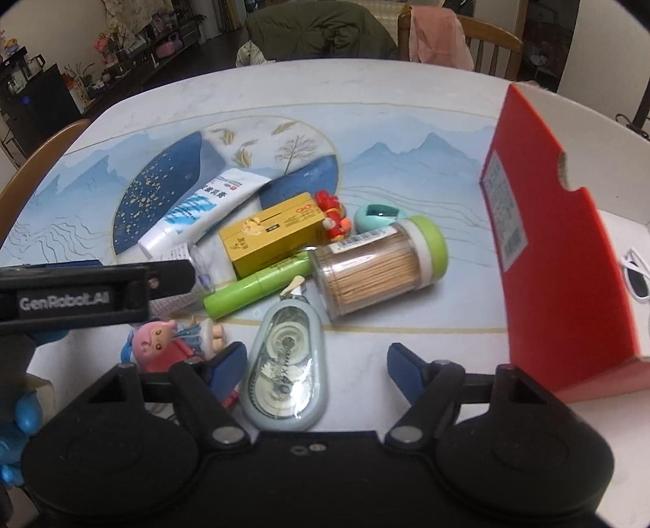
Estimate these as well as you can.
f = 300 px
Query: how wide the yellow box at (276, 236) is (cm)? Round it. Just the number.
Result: 4
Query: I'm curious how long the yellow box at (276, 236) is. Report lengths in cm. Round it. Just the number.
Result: 7
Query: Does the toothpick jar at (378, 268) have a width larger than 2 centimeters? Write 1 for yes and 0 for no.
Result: 1
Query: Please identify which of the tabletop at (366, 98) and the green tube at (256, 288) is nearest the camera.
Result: green tube
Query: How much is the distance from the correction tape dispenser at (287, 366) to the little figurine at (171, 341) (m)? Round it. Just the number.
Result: 0.07
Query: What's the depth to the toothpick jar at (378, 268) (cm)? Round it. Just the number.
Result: 17
